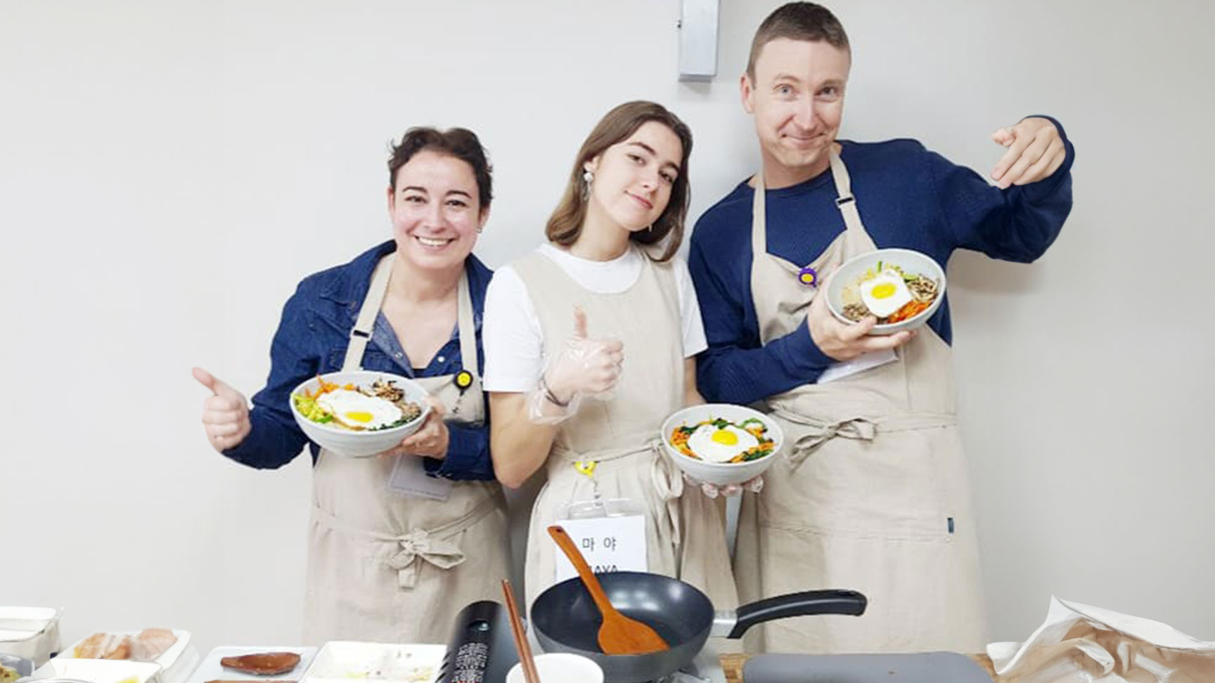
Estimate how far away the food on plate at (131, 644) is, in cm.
144.3
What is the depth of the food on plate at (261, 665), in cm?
143.0
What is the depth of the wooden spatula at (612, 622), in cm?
145.5
